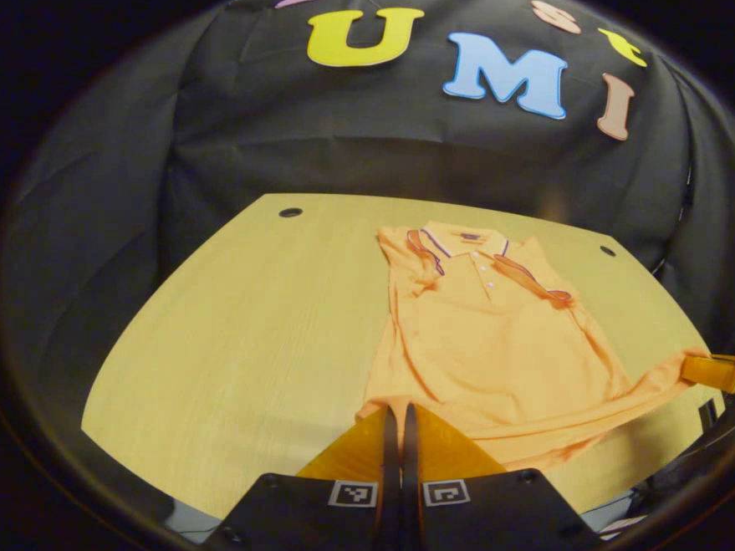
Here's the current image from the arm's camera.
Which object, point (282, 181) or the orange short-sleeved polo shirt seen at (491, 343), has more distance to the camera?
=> That's point (282, 181).
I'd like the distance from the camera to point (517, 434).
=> About 18.2 centimetres from the camera.
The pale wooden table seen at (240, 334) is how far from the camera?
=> 31.8 centimetres.
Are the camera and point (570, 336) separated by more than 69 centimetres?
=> no
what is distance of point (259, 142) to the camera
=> 70.3 centimetres, roughly.
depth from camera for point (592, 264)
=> Its depth is about 46.9 centimetres.
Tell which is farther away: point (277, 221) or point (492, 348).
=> Farther: point (277, 221)
